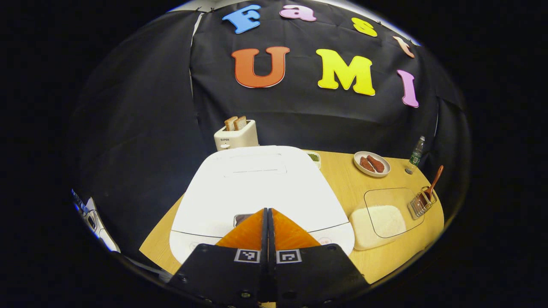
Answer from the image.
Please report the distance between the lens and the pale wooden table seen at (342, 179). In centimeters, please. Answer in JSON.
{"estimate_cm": 48.5}

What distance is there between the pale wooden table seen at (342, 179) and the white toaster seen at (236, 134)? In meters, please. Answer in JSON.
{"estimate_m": 0.451}

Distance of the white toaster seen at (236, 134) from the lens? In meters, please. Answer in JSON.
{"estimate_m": 0.470}

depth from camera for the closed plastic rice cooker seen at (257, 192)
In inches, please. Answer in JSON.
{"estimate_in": 7.8}

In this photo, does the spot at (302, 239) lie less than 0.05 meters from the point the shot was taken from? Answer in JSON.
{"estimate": false}

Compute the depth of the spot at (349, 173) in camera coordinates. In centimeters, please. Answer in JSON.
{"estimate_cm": 51.7}

